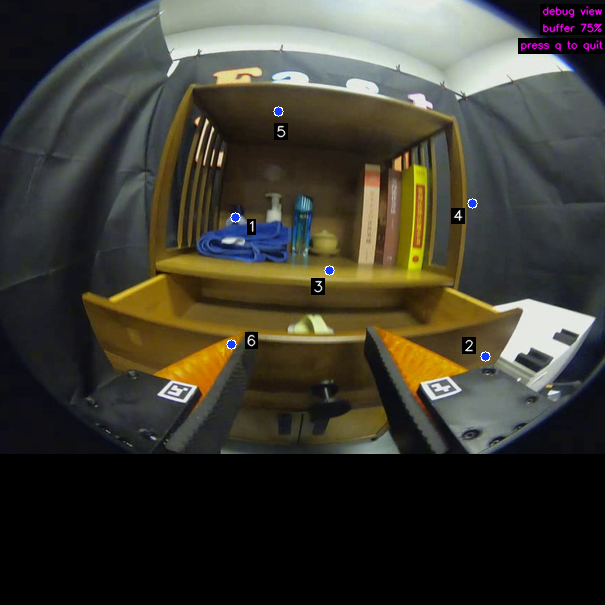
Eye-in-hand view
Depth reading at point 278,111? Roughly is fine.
487 mm
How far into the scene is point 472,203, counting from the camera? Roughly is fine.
1105 mm
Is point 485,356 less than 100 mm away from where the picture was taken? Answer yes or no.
no
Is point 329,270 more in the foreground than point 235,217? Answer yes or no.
yes
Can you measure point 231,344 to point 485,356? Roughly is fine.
314 mm
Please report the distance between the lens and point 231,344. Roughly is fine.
120 mm
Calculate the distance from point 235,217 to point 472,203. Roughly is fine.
1292 mm
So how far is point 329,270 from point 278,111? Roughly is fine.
432 mm
